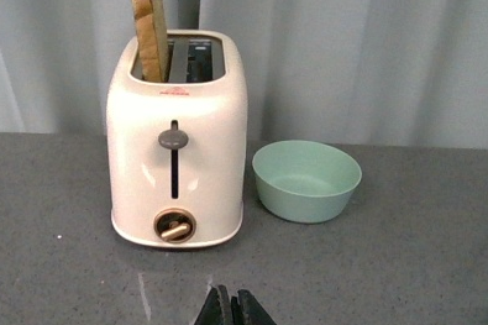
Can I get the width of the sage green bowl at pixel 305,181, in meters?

0.114 meters

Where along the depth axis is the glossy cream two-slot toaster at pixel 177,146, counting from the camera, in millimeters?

392 millimeters

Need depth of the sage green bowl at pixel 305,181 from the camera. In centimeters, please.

60.5 centimeters

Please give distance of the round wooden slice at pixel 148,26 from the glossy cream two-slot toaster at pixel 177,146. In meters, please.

0.131 meters

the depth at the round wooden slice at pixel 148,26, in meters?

0.448 meters

